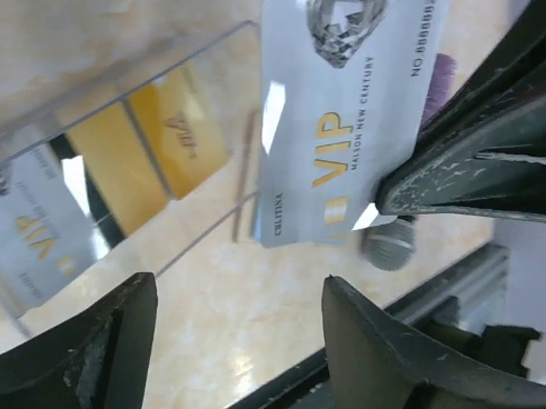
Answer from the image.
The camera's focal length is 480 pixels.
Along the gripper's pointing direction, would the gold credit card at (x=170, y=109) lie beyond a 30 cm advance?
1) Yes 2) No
2
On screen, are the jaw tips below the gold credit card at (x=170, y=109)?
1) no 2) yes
2
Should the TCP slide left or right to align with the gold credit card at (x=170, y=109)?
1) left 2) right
1
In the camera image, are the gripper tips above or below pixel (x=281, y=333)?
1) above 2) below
1
